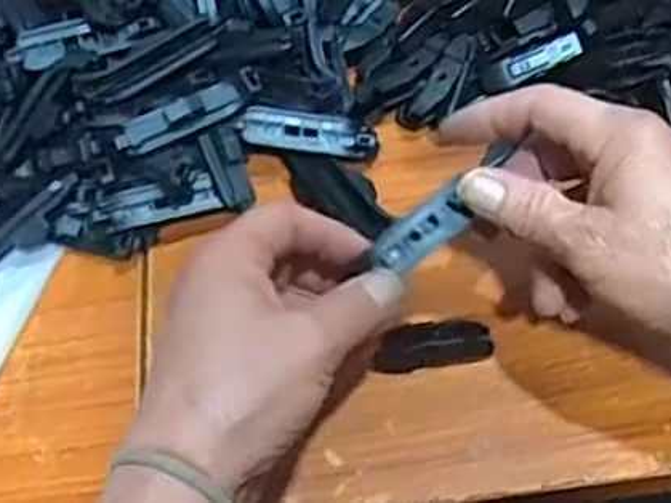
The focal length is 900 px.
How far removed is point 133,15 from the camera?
1.490ft

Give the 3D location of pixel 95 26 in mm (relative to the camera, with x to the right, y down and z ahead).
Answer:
(-117, -110, 444)

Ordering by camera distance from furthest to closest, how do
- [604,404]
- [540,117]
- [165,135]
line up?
[165,135]
[604,404]
[540,117]

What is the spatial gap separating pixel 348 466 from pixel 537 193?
14.4cm

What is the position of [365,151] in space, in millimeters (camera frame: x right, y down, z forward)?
(16, -51, 464)

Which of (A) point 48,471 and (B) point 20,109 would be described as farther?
(B) point 20,109

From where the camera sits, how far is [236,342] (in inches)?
12.04

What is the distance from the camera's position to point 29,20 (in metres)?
0.450

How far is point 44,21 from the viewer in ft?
1.472

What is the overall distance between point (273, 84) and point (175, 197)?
0.076m

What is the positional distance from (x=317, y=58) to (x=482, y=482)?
22.8 cm

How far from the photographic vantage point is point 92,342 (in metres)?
0.437

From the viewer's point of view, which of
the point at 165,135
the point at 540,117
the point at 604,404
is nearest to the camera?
the point at 540,117

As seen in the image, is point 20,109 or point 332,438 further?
point 20,109

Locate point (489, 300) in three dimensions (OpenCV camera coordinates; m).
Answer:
(0.073, 0.023, 0.425)

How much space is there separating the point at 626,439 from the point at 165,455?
20.6 centimetres

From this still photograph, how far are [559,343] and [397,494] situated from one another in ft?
0.331

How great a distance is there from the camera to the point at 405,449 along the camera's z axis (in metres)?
0.393

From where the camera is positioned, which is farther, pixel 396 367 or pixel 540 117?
pixel 396 367

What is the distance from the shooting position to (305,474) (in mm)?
389

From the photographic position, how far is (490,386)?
403mm

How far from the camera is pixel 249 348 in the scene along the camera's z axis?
1.002ft

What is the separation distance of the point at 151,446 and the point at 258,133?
0.208m
